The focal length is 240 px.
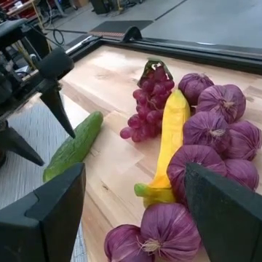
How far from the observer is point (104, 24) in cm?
407.8

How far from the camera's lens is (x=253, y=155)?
0.255 metres

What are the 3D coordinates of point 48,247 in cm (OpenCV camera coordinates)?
(-2.2, 3.2, 6.2)

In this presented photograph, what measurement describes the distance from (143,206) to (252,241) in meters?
0.228

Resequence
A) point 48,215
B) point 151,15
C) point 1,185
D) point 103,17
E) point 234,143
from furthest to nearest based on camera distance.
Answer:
point 103,17 → point 151,15 → point 1,185 → point 234,143 → point 48,215

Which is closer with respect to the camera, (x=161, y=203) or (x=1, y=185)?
(x=161, y=203)

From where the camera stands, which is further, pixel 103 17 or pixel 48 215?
pixel 103 17

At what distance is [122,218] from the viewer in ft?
0.915

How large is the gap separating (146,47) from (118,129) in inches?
11.33

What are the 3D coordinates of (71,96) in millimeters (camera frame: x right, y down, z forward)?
(-147, -85, 574)

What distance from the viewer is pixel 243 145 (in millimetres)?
249

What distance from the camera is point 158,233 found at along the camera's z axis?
18.2 cm

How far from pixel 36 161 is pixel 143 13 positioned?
4173 millimetres

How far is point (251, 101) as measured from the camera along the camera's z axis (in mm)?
350

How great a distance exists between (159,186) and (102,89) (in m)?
0.360

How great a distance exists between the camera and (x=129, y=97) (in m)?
0.477

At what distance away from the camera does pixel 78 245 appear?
0.885 feet
